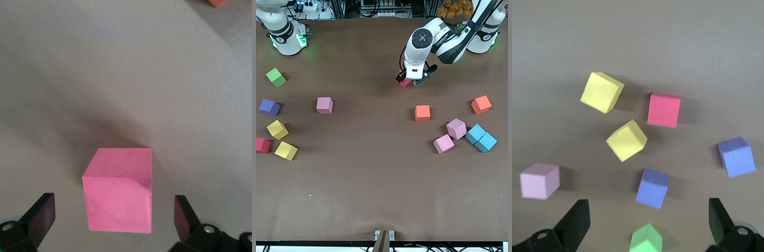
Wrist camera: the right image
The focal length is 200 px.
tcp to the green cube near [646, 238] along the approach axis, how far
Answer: The green cube near [646, 238]: 316 millimetres.
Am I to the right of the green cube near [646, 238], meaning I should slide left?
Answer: yep
